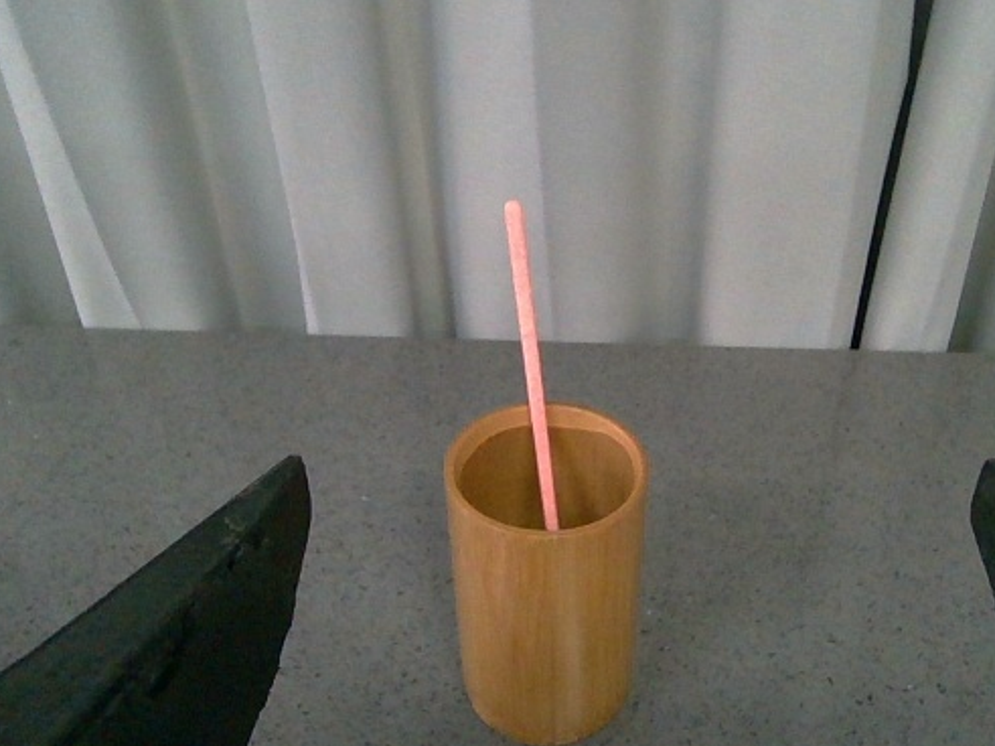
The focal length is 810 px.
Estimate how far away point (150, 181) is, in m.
0.61
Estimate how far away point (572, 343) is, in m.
0.65
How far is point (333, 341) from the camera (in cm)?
65.8
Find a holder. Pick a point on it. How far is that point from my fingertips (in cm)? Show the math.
Where the fingertips would meet: at (624, 481), depth ≈ 10.0 cm
Holder: at (542, 582), depth ≈ 30.1 cm
Forward = object depth − fingertip depth = 30.1 − 10.0 = 20.1 cm
Right of the fingertips ≈ -1.5 cm
Down from the fingertips ≈ 8.3 cm
Straight-line distance = √(forward² + right² + down²) = √(20.1² + (-1.5)² + 8.3²) = 21.8 cm
